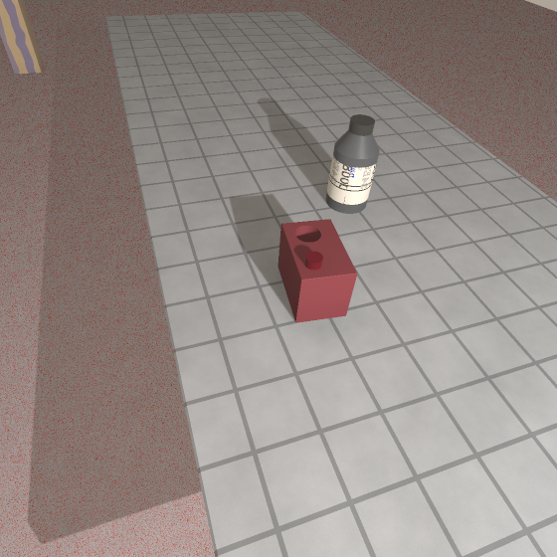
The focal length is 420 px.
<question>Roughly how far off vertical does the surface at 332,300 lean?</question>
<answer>0 degrees.</answer>
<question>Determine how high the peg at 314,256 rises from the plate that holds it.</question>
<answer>0.4 inches.</answer>
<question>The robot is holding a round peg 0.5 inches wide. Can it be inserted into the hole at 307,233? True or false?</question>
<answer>True.</answer>
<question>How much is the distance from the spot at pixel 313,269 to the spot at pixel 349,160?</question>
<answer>7.5 inches.</answer>
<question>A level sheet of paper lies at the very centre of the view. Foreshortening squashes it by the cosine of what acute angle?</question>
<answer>45 degrees.</answer>
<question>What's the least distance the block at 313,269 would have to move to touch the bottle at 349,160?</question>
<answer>4.1 inches.</answer>
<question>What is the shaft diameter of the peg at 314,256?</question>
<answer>0.7 inches.</answer>
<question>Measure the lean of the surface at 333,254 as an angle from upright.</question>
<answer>90 degrees.</answer>
